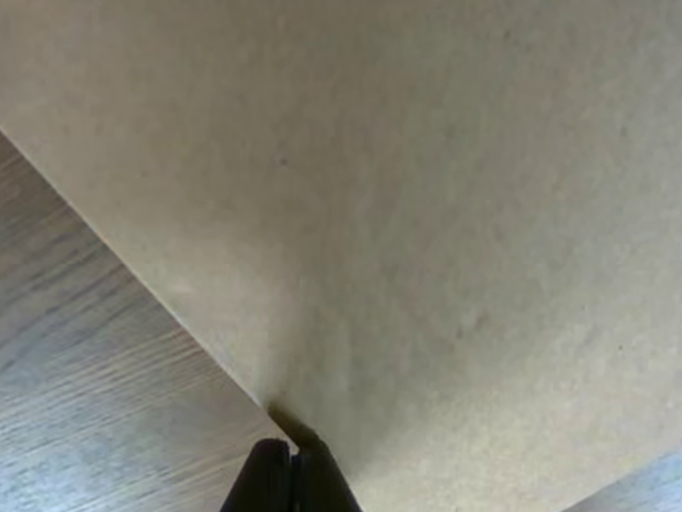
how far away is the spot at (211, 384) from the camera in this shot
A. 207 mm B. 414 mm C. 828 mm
A.

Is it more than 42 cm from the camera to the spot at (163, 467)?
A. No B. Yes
A.

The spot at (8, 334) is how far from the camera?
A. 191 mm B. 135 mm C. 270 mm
A.

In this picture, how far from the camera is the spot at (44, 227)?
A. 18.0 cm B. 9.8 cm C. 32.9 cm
A.

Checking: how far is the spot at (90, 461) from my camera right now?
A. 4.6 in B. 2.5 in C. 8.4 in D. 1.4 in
C.

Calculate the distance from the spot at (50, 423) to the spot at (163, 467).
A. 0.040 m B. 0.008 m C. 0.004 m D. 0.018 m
A.

